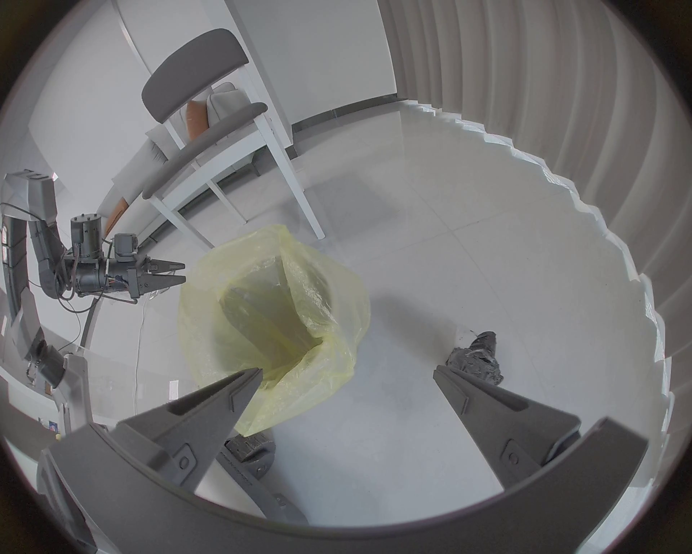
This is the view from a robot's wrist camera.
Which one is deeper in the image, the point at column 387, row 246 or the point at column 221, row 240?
The point at column 221, row 240 is the more distant one.

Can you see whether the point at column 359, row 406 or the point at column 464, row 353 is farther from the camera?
The point at column 359, row 406, I'd say.

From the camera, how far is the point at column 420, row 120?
It's roughly 1045 mm from the lens.

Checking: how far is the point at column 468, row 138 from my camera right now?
Roughly 788 mm.

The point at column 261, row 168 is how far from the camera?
I'd estimate 1215 mm.

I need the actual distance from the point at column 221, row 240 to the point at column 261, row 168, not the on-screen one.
720 mm or so.

